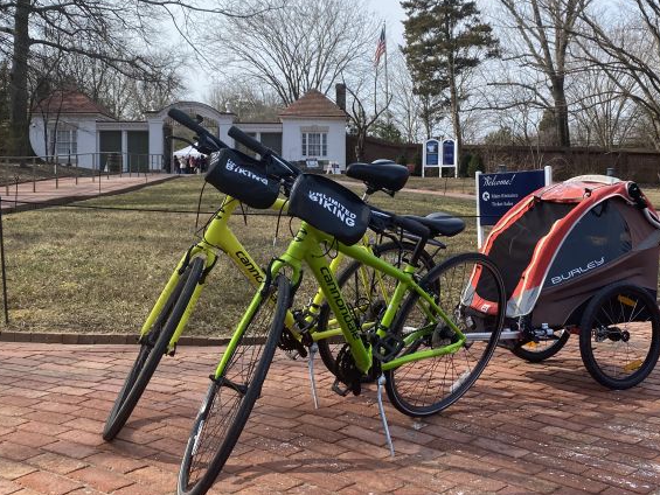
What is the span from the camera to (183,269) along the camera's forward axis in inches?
144

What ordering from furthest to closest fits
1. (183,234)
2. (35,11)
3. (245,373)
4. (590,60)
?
(590,60) → (35,11) → (183,234) → (245,373)

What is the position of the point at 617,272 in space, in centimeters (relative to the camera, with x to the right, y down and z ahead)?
(178, 16, 492)

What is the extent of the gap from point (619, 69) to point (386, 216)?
112 ft

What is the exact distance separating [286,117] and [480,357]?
42.0m

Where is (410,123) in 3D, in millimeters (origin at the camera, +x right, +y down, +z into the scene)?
(6471, -9989, 63430)

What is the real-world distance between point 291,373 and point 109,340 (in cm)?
183

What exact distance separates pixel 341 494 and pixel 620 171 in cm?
4484

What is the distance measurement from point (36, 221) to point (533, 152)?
111 ft

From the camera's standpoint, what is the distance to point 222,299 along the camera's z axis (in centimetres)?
748

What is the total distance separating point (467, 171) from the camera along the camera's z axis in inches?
1726

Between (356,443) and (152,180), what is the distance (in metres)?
26.6

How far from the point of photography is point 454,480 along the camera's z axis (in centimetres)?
342

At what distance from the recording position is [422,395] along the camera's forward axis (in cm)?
438

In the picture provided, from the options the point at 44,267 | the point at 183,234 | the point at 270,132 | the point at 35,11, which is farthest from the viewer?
the point at 270,132

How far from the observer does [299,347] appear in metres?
3.79

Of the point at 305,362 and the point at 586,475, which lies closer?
the point at 586,475

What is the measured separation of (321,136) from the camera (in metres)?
46.0

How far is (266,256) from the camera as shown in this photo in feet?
31.7

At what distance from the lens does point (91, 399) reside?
4.56 m

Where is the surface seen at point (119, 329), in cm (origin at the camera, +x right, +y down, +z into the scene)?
(-170, 66, 652)

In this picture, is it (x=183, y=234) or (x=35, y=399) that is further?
(x=183, y=234)
